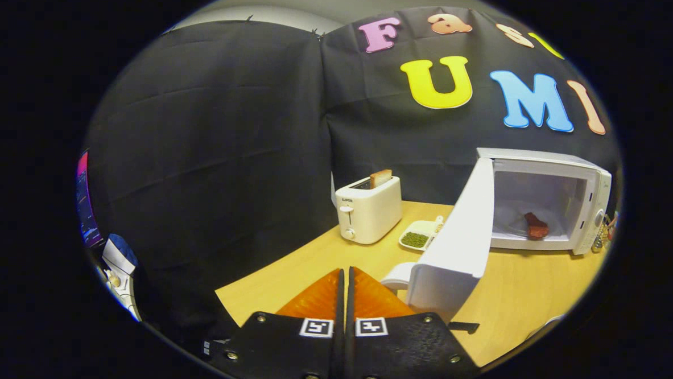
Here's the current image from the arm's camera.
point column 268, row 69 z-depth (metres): 0.648
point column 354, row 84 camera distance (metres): 0.810
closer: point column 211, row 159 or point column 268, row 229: point column 211, row 159
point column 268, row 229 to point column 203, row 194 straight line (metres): 0.335
